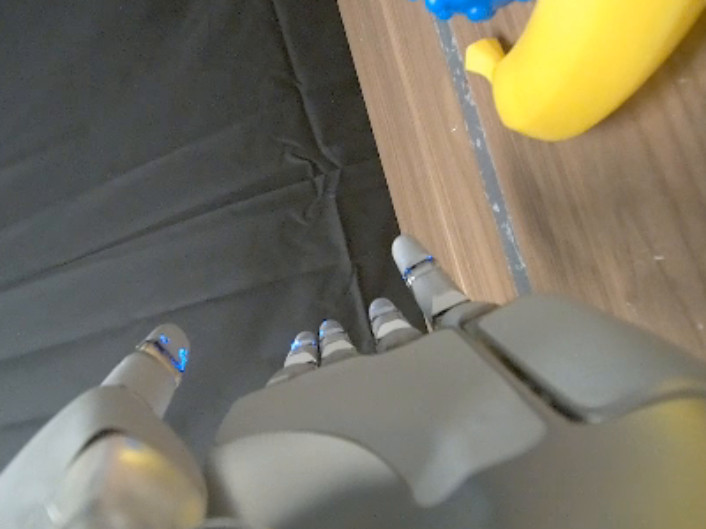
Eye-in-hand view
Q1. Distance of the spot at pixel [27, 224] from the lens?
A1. 479 mm.

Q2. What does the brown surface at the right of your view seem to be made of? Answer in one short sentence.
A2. It seems to be made of wood or a wood-effect laminate.

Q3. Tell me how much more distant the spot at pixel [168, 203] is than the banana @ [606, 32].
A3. 379 mm.

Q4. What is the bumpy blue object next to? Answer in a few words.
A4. The yellow banana

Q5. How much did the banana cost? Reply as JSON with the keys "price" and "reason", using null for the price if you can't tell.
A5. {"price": null, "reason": "The photo doesn't show what the banana cost."}

